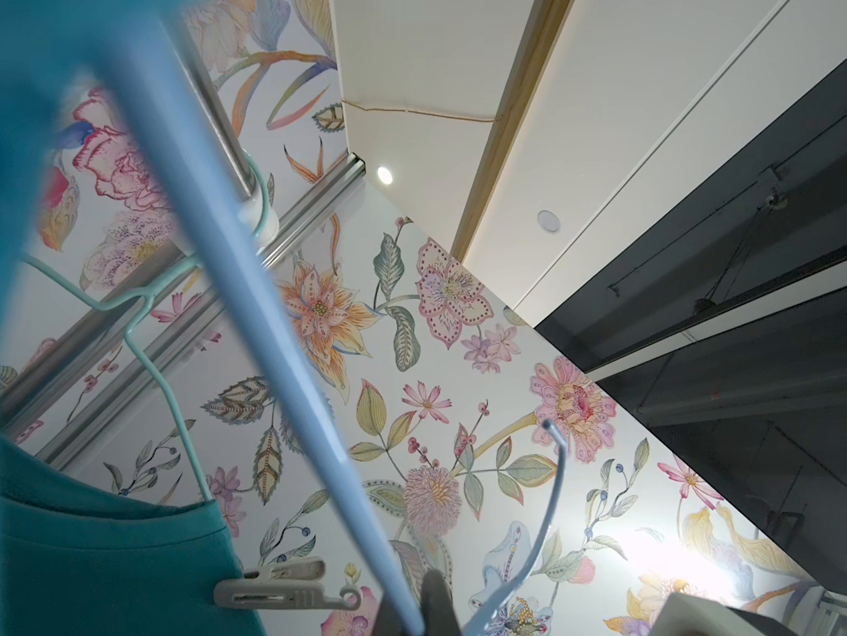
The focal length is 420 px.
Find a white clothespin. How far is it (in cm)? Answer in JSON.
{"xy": [279, 588], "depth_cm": 22.2}
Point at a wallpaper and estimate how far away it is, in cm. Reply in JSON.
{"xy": [443, 379], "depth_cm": 68.9}
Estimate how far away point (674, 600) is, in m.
0.124
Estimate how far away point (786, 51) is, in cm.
109.8
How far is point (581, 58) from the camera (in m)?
1.466
